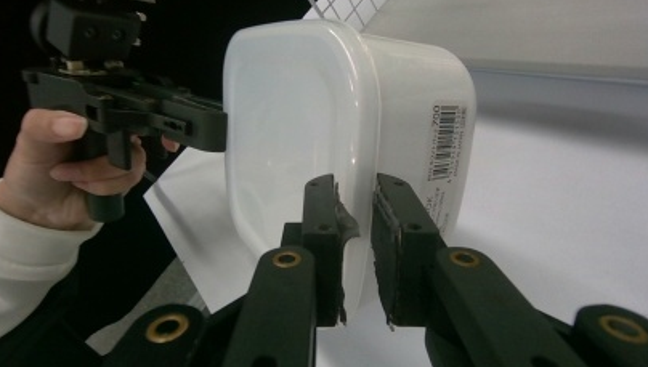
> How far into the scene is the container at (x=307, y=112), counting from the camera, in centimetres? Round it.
15
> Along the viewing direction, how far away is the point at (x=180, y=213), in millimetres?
424
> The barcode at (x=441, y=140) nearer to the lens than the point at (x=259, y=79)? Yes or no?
Yes.
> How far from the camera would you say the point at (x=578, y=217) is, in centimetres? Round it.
19
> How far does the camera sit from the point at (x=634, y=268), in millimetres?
161
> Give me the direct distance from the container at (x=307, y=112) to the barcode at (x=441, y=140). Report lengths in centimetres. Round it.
6
